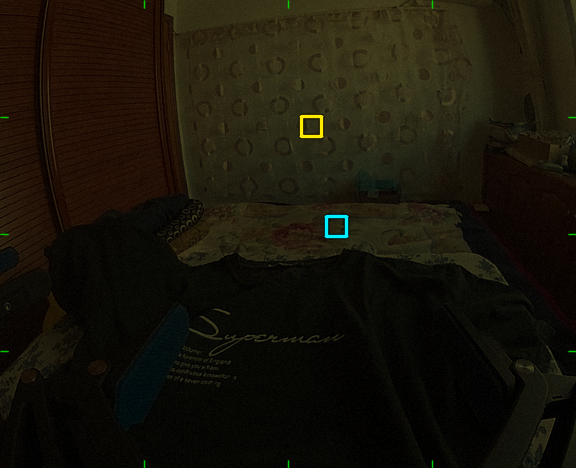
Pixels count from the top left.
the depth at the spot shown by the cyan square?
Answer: 4ft
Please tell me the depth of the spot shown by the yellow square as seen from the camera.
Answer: 7ft
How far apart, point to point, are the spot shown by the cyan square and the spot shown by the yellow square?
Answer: 3ft
